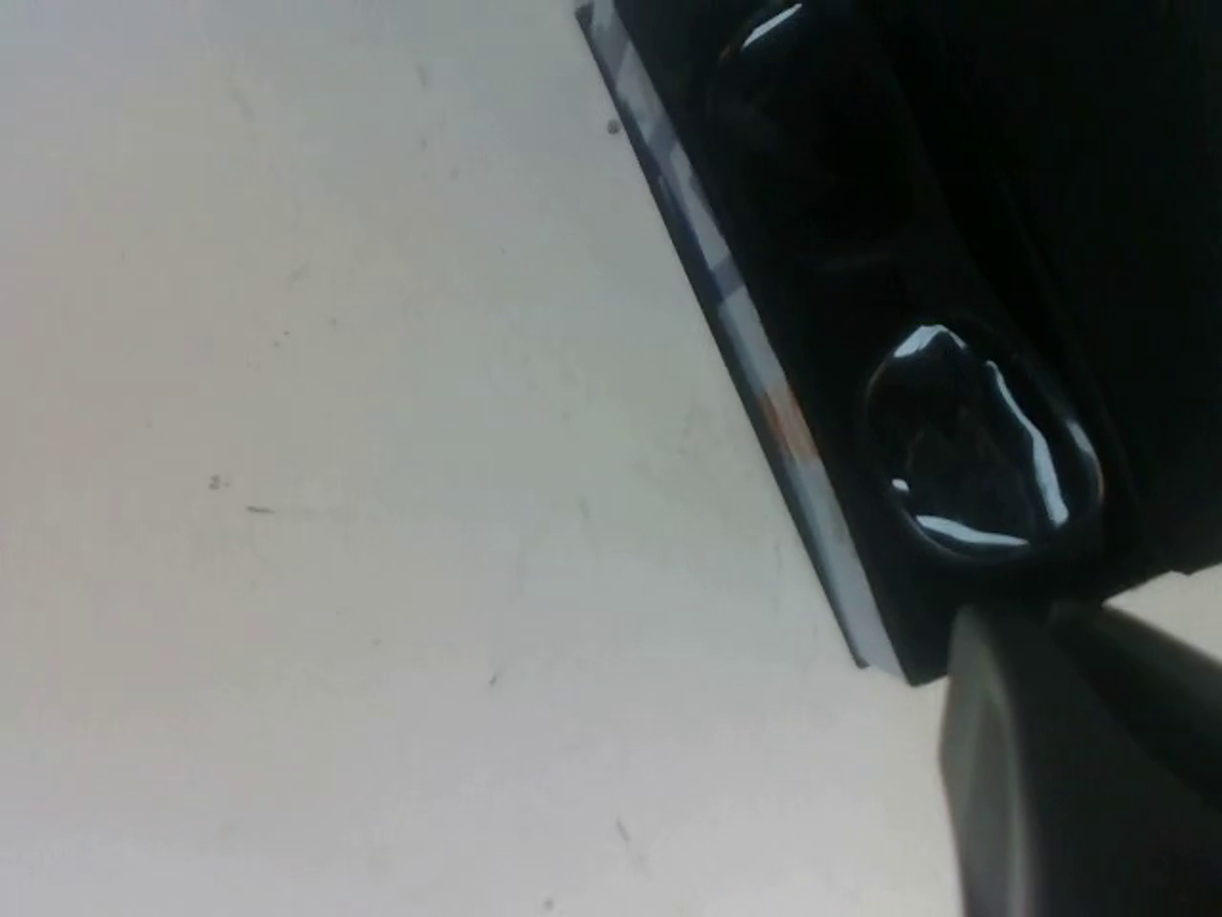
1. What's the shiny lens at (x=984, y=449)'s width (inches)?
1.6 inches
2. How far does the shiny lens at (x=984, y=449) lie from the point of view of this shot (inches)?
9.6 inches
